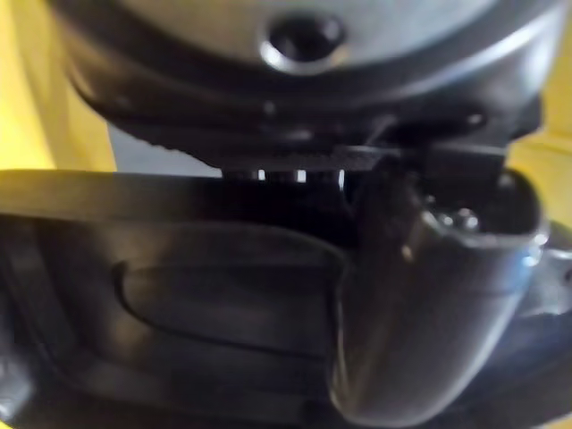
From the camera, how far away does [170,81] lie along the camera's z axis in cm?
4.5

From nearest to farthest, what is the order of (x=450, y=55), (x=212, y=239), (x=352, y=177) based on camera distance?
(x=450, y=55)
(x=352, y=177)
(x=212, y=239)

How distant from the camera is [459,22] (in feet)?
0.131

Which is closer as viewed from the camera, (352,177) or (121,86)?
(121,86)

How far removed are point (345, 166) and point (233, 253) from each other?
6.3cm

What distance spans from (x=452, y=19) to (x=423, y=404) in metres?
0.081

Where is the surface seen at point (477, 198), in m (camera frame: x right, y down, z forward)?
(0.033, -0.005, 0.049)

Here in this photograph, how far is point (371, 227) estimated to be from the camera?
0.193 feet

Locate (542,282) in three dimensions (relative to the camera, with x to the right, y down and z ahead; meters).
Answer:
(0.091, 0.020, 0.099)

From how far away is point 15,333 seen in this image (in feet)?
0.454

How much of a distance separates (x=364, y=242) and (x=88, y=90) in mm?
63

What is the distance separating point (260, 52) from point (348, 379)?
0.077 metres

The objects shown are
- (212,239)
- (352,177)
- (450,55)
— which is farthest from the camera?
(212,239)

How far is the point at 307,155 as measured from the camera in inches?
2.39

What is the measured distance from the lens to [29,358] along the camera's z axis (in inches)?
5.64

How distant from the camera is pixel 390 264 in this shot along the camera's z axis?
0.053 metres

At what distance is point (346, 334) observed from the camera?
69 millimetres

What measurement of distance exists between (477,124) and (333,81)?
2.8cm

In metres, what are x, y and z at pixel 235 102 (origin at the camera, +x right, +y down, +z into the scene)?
(-0.011, -0.022, 0.047)

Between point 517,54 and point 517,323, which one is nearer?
point 517,54

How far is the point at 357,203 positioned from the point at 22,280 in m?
0.193

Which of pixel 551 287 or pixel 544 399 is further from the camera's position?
pixel 544 399

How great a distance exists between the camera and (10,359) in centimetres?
13.4
